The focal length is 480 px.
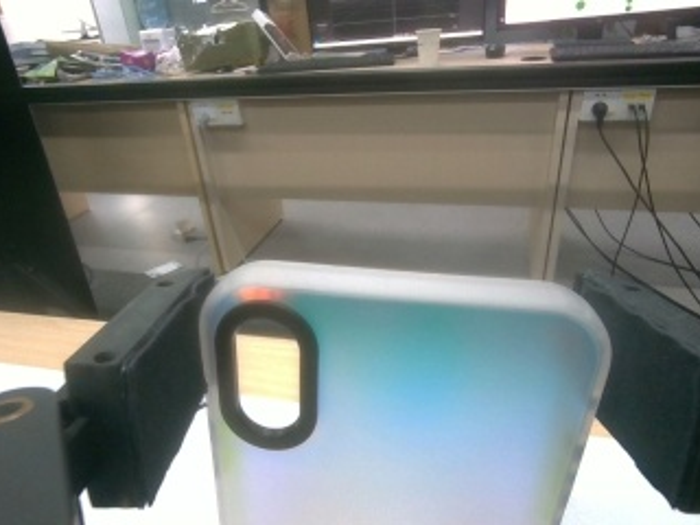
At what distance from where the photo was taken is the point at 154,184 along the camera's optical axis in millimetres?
1767

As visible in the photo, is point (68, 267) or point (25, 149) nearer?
point (25, 149)

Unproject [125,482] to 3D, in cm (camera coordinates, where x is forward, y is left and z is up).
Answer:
(7.3, 3.5, -3.4)

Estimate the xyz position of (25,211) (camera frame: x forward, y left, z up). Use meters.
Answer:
(1.306, 0.903, 0.143)

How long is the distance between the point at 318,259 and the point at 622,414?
6.210ft

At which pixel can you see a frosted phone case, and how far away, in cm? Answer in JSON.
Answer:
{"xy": [407, 403], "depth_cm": 8.1}

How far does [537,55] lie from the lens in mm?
1356

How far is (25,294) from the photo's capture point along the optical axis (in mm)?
1425

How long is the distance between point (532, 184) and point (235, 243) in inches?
44.49

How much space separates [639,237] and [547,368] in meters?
1.975

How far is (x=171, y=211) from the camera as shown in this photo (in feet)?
8.329

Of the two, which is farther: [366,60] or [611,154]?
[366,60]

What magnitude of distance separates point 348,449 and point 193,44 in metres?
1.739

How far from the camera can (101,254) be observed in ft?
6.996

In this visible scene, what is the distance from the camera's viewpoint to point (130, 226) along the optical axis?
2.393m

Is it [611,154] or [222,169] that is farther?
[222,169]

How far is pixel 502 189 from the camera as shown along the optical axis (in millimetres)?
1513

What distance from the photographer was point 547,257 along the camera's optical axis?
155.4 cm
